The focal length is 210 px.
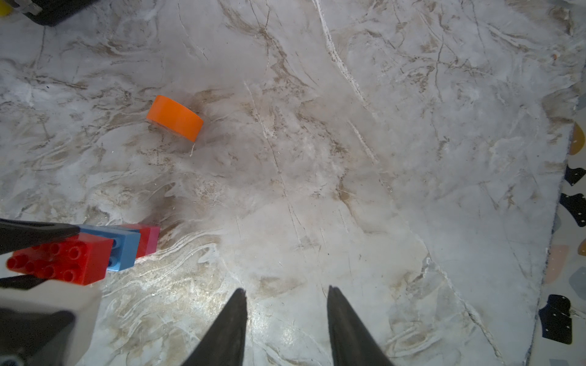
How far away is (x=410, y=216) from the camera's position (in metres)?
0.275

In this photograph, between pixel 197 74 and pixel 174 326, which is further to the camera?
pixel 197 74

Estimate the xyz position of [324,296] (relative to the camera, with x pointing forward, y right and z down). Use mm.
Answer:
(262, 46, 136)

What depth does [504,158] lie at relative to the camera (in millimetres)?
285

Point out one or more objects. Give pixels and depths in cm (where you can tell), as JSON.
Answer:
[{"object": "small red brick", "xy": [143, 241]}, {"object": "dome", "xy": [174, 117], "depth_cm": 25.6}]

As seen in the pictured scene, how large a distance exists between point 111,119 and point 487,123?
20.97 inches

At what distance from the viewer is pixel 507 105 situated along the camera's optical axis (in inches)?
11.58

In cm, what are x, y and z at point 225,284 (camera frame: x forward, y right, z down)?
(26.4, -8.1, 12.3)

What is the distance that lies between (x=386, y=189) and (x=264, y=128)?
0.606 feet

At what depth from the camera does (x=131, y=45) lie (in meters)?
0.306

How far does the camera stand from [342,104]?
0.966 ft

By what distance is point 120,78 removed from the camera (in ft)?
0.981

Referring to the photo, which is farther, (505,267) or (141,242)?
(505,267)

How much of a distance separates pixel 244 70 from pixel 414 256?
334 millimetres

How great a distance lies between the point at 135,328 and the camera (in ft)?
0.843

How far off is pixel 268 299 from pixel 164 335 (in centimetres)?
13.5

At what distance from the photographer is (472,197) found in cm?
27.8
